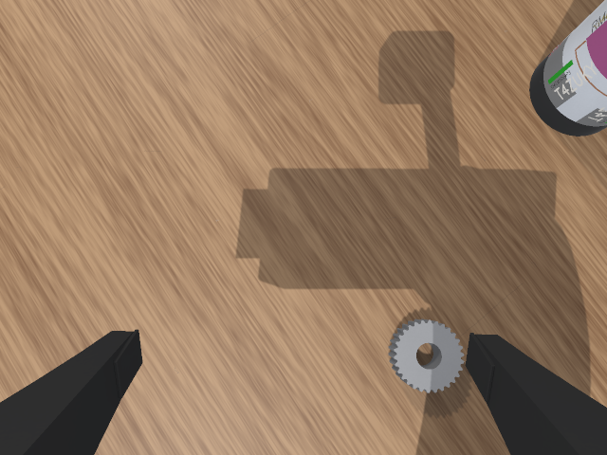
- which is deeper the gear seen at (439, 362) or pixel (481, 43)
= pixel (481, 43)
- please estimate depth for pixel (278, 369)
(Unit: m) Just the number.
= 0.231
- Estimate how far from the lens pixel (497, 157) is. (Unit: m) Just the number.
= 0.252
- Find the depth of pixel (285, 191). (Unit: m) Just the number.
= 0.247
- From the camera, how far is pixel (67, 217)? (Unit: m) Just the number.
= 0.242
